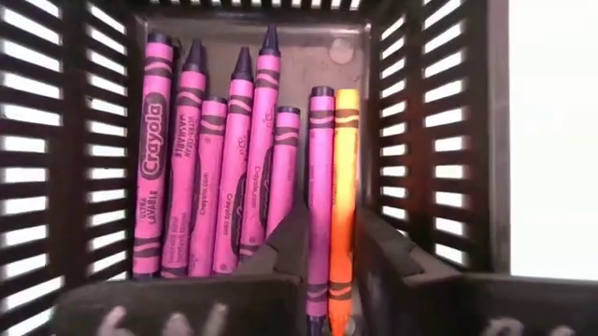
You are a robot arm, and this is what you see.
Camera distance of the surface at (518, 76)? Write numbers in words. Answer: twelve centimetres
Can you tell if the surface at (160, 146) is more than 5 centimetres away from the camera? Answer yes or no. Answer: yes
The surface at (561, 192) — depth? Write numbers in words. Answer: thirteen centimetres
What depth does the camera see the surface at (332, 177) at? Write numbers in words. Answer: ten centimetres
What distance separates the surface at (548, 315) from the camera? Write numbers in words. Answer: four centimetres
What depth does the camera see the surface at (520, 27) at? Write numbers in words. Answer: twelve centimetres
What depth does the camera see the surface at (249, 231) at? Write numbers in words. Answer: eleven centimetres
